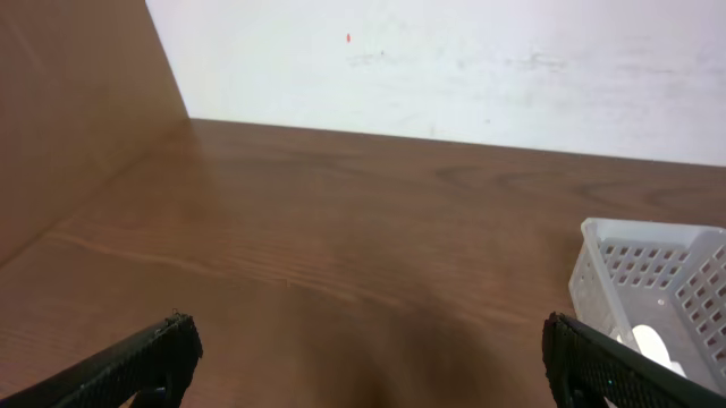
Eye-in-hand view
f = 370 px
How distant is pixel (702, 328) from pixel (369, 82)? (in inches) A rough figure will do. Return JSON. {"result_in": 20}
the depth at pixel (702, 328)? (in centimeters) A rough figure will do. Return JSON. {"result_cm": 34}
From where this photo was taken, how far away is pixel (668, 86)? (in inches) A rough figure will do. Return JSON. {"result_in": 20}
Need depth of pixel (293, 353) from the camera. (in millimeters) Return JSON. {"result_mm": 357}
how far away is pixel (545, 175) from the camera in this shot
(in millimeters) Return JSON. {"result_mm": 557}
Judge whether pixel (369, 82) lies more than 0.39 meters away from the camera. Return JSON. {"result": true}
